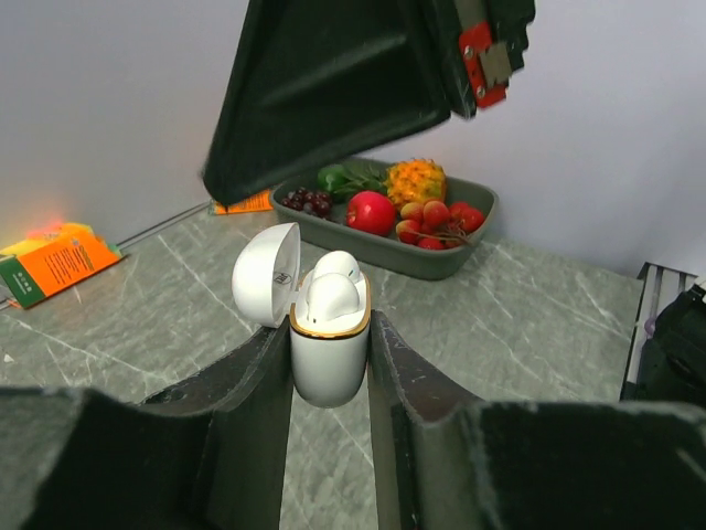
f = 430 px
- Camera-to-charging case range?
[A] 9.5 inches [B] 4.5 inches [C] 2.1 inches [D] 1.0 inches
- B
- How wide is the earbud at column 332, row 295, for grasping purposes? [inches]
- 0.6 inches
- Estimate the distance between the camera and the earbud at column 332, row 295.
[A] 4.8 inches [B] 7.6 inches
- A
